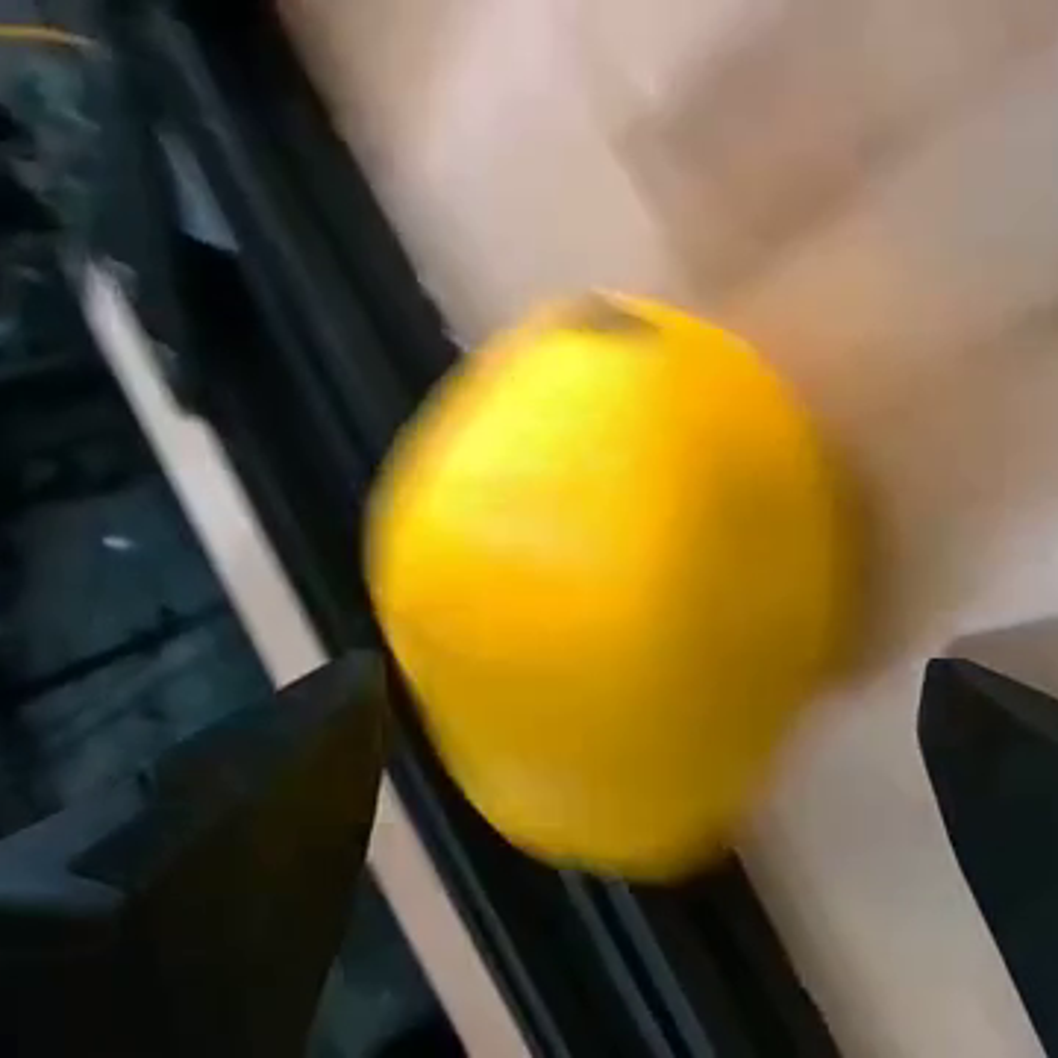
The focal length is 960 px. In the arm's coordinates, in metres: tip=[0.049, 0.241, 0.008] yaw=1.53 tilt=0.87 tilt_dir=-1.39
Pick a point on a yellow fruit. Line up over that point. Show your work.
Yellow fruit: at (612, 533)
Where the gripper would land: (676, 702)
Gap right in the picture ≈ -0.001 m
Gap up in the picture ≈ 0.026 m
Picture right, in the arm's axes = (cos(yaw), sin(yaw)) = (cos(1.53), sin(1.53)) = (0.041, 0.999)
Picture up, in the arm's axes = (-sin(yaw), cos(yaw)) = (-0.999, 0.041)
Move = gap right × picture right + gap up × picture up = -0.001 × (0.041, 0.999) + 0.026 × (-0.999, 0.041) = (-0.026, 0.000) m
Goal = tip + move = (0.049, 0.241) + (-0.026, 0.000) = (0.023, 0.241) m
Distance to move = √((-0.026)² + 0.000²) = 0.026 m
Lined up before moving (within 0.02 m)? 0.026 ≥ 0.02, so no
